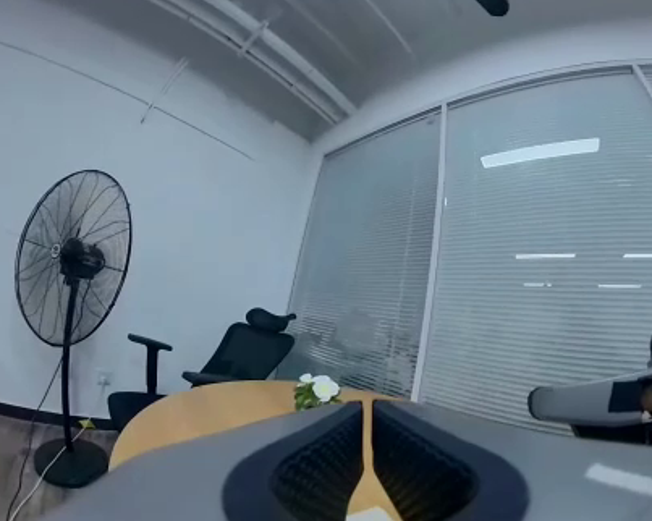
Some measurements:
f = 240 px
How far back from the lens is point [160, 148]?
151.2 cm

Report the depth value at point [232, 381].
87.3 cm

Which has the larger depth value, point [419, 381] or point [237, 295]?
point [237, 295]

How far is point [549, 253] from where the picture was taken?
70.1 cm

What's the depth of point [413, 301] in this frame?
109.7 cm

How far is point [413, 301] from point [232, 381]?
86.5 cm

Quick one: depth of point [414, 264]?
115.5 cm

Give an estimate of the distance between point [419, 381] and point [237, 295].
138.0 cm

